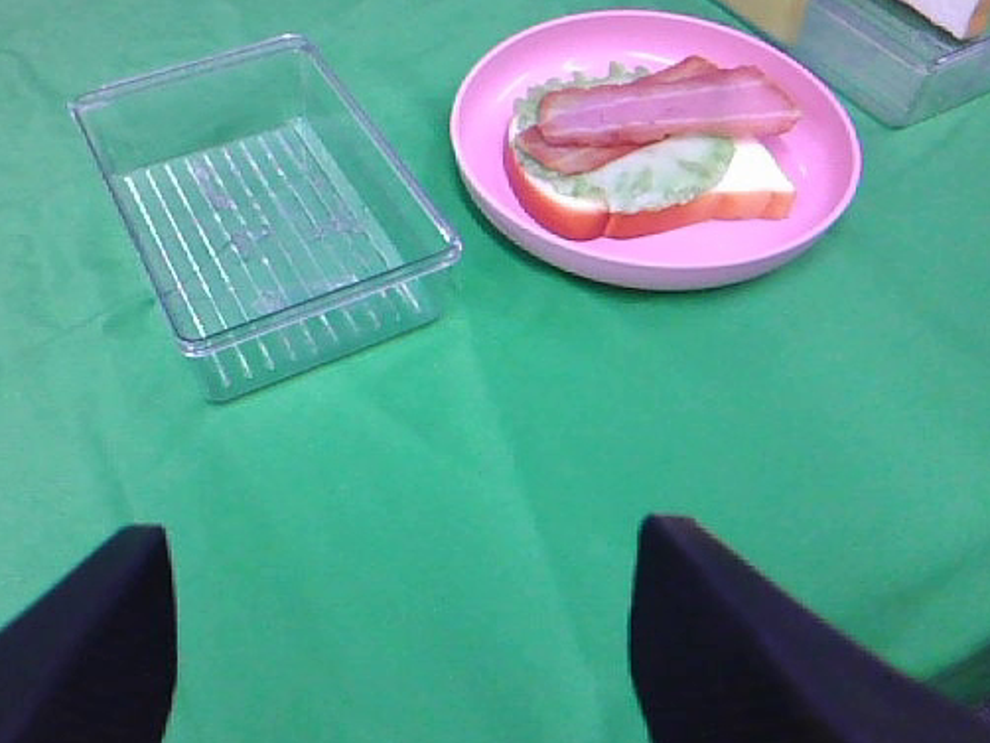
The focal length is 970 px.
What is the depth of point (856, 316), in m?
0.47
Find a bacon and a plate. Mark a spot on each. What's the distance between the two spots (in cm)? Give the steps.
Bacon: pixel (728, 101), depth ≈ 52.0 cm
Plate: pixel (821, 154), depth ≈ 52.0 cm
Difference across the image ≈ 5.7 cm
Depth difference = 52.0 - 52.0 = 0.0 cm
Total distance = √(difference across the image² + depth difference²) = √(5.7² + 0.0²) = 5.7 cm
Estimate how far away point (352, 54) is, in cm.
61.3
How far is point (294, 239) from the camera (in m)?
0.51
